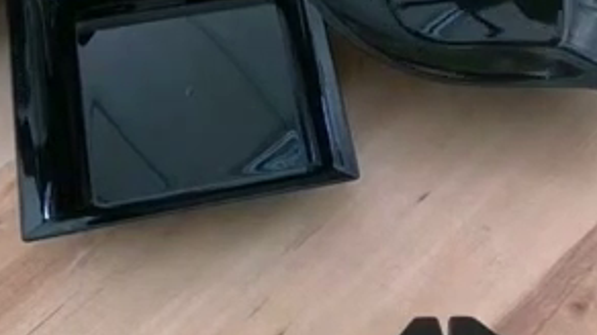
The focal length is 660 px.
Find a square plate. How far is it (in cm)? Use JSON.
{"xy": [180, 115], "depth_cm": 14.2}
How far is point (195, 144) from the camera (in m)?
0.140
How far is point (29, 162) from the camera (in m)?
0.126
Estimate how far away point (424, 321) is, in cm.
10.1
